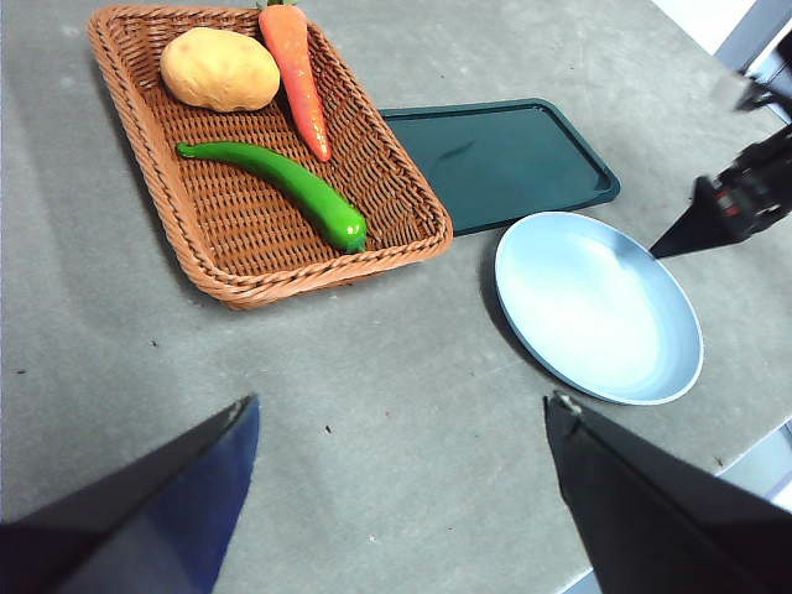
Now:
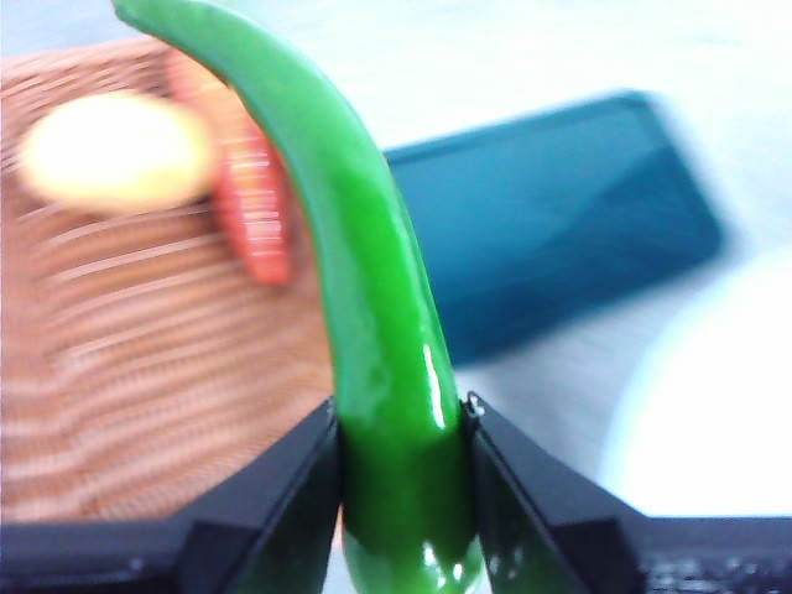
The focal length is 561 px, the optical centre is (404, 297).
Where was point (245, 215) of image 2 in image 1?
[310, 110]
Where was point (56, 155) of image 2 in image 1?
[192, 49]
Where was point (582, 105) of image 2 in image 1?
[514, 103]
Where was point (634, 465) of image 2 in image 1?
[581, 299]
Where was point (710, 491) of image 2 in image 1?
[635, 320]
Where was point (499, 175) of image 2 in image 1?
[466, 131]
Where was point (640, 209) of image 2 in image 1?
[561, 161]
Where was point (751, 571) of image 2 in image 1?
on the gripper
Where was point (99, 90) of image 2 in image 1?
[210, 28]
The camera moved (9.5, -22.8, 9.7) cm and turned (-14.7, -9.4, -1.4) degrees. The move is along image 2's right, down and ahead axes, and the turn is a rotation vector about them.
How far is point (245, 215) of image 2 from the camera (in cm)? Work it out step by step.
In image 1: (310, 110)
Lens distortion: small
Without the rotation = (310, 110) rotated by (14.7, 9.4, 1.4) degrees = (404, -67)
Disparity in y = -67 - 215 = -282 px
Pixels from centre = -67 - 297 = -364 px
Depth = (focal length × move down - pixels from centre × move ahead) / disparity = (561 × (-22.8) - (-364) × 9.7) / (-282) = (-12790.8 - (-3530.8)) / (-282) = -9260 / (-282) = 32.8 cm
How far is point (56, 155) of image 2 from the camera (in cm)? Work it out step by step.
In image 1: (192, 49)
Lens distortion: small
Without the rotation = (192, 49) rotated by (14.7, 9.4, 1.4) degrees = (275, -136)
Disparity in y = -136 - 155 = -291 px
Pixels from centre = -136 - 297 = -433 px
Depth = (focal length × move down - pixels from centre × move ahead) / disparity = (561 × (-22.8) - (-433) × 9.7) / (-291) = (-12790.8 - (-4200.1)) / (-291) = -8590.7 / (-291) = 29.5 cm
